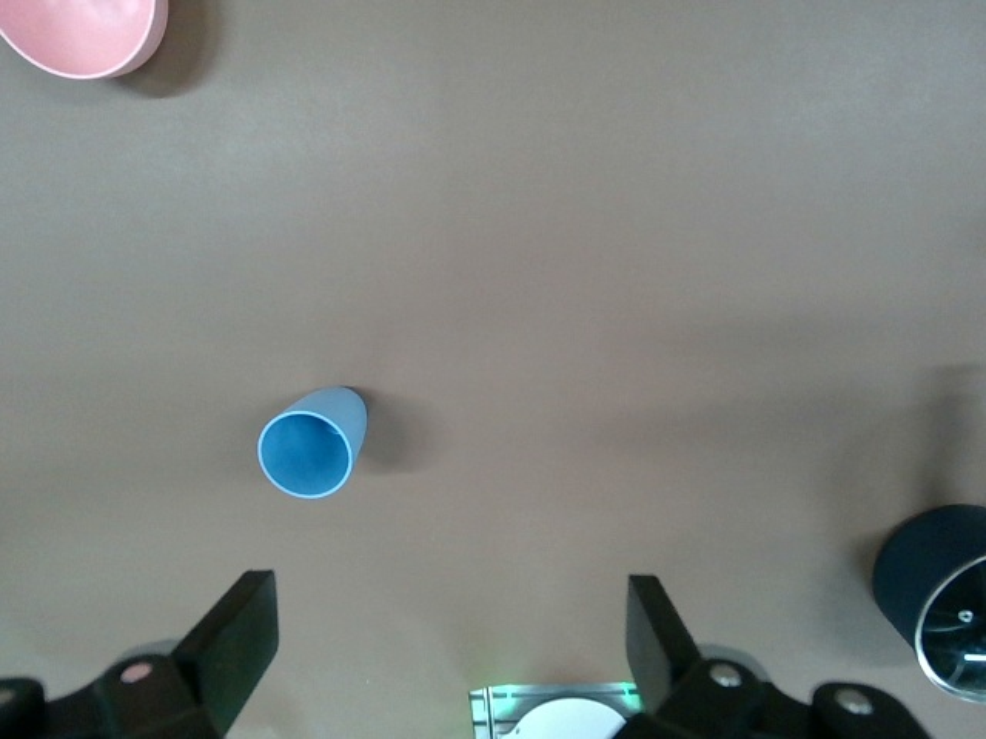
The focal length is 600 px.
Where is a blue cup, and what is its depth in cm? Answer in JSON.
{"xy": [310, 445], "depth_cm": 55.2}
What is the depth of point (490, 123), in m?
0.506
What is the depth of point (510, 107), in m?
0.501
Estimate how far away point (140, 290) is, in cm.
55.7
